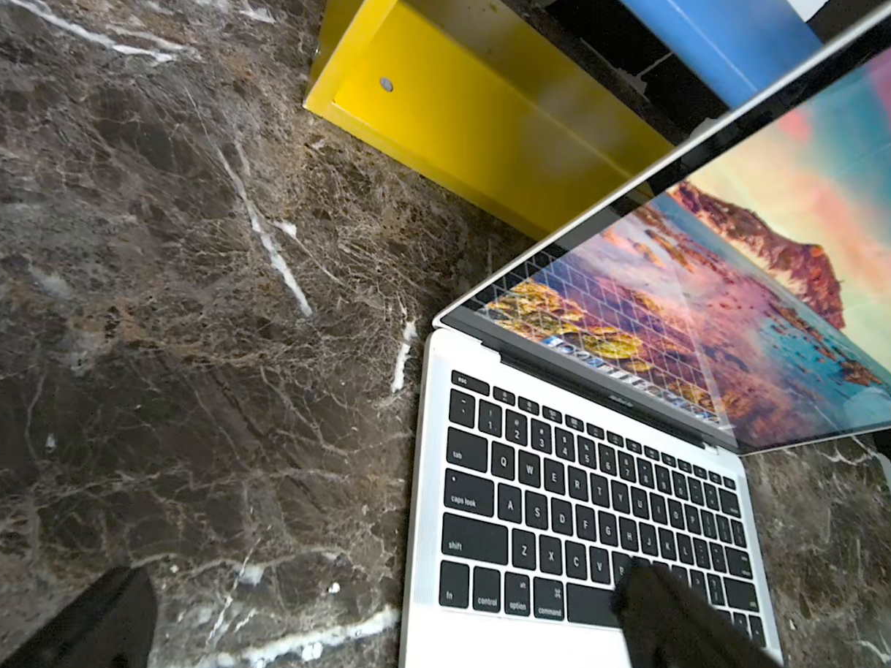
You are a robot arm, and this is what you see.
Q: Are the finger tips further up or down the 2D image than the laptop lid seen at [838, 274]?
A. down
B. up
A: A.
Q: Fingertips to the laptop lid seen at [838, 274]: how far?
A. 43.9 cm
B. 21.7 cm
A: B.
